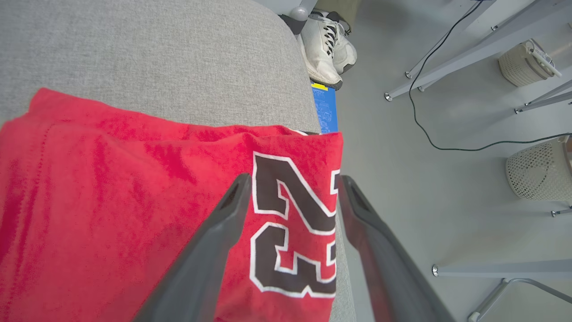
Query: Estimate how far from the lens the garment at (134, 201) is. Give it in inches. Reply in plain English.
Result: The estimated depth of the garment at (134, 201) from the camera is 6 inches.
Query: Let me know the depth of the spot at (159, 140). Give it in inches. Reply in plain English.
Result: The estimated depth of the spot at (159, 140) from the camera is 6 inches.
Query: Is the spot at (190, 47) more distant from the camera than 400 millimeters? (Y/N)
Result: N
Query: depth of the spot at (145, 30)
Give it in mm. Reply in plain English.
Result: The camera is separated from the spot at (145, 30) by 206 millimeters.
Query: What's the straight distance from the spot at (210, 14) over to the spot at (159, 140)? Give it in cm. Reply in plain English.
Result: The spot at (210, 14) and the spot at (159, 140) sit about 18 centimeters from each other.
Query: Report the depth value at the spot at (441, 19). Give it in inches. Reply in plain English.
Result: The spot at (441, 19) sits 56 inches from the camera.
